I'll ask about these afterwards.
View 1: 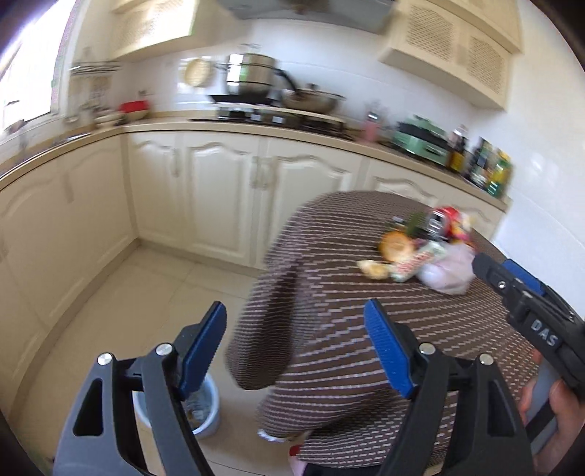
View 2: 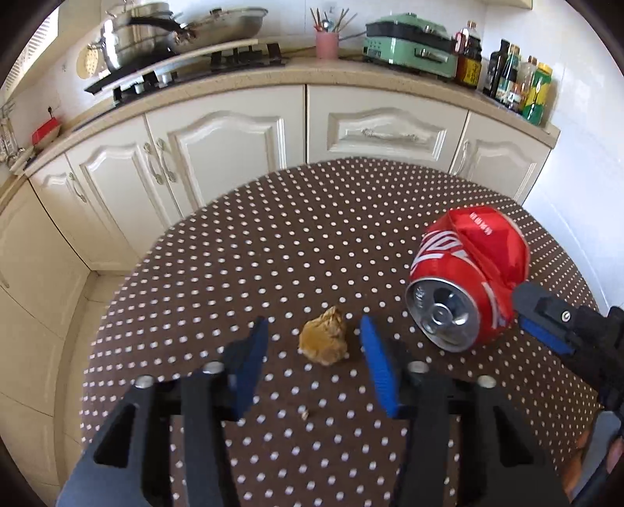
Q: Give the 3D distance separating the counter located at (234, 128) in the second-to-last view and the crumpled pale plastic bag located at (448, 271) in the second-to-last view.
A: ~33.8 inches
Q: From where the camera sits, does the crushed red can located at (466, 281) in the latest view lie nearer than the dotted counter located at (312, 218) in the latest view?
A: yes
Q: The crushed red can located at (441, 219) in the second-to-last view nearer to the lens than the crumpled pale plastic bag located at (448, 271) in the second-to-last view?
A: no
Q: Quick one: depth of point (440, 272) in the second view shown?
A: ~4.5 inches
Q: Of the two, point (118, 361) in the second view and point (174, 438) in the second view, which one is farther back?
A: point (118, 361) in the second view
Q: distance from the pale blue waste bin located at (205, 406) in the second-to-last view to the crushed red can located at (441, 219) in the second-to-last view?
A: ~33.8 inches
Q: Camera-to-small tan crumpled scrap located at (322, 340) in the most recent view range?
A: ~5.0 inches
